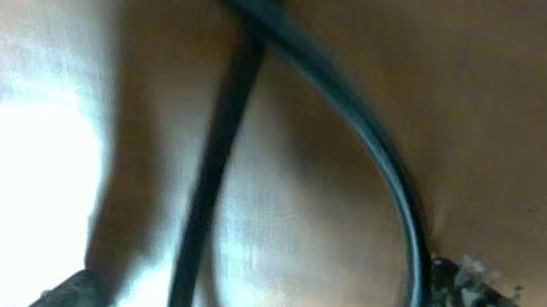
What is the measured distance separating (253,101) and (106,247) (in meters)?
0.04

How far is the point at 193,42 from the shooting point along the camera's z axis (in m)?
0.08

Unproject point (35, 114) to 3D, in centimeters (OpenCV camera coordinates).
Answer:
(-4.2, -0.7, 8.0)

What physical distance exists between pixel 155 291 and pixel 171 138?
0.115 ft

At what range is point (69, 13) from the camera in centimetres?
7.4

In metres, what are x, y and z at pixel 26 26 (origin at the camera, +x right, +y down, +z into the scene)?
(-0.041, -0.021, 0.074)

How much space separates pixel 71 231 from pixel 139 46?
0.132 ft

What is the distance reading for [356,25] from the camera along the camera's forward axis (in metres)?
0.08

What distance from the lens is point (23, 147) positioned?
8.3 centimetres

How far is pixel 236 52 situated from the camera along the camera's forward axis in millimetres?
78

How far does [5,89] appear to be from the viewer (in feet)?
0.26

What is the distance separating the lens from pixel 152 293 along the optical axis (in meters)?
0.10

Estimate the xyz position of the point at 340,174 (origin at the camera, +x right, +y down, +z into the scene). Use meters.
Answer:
(0.012, 0.004, 0.088)

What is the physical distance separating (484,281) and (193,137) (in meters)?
0.07

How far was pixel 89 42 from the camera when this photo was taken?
0.08 meters

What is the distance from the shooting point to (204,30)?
0.08m

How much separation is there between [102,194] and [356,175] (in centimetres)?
4.8
